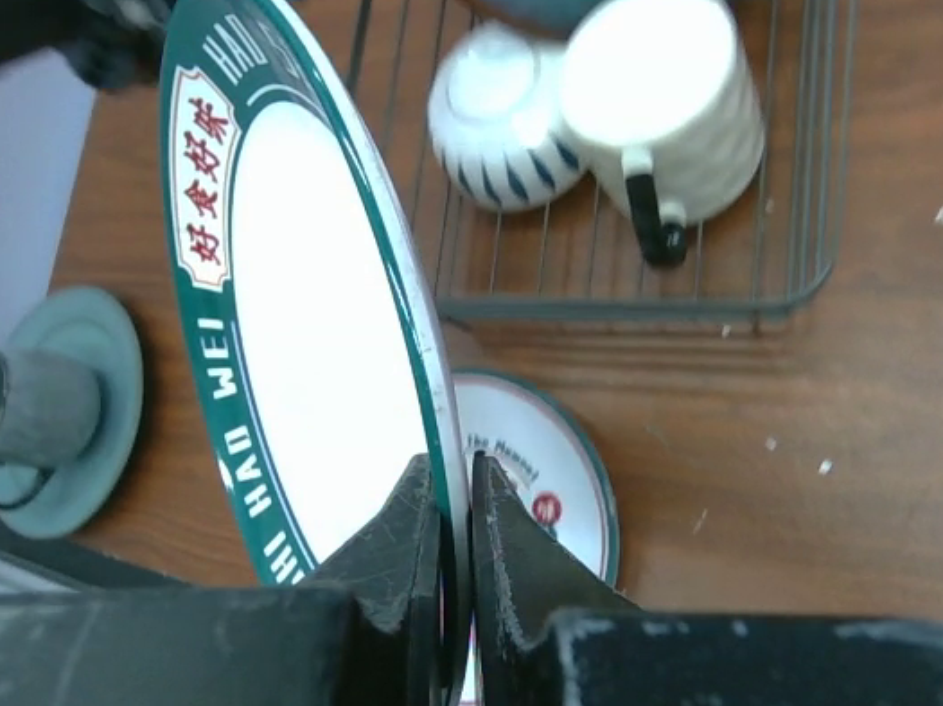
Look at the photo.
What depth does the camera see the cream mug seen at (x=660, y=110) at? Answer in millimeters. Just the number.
309
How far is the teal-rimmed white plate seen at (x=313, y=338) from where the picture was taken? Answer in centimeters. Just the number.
21.4
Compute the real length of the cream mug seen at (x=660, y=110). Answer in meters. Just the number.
0.114
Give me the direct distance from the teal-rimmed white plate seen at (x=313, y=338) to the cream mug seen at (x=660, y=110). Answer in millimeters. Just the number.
194
